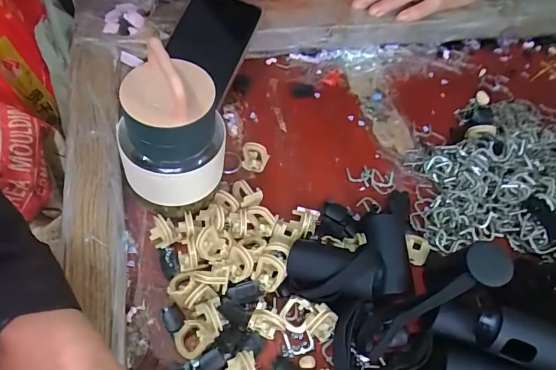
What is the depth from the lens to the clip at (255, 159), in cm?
35.5
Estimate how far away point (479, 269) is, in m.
0.256
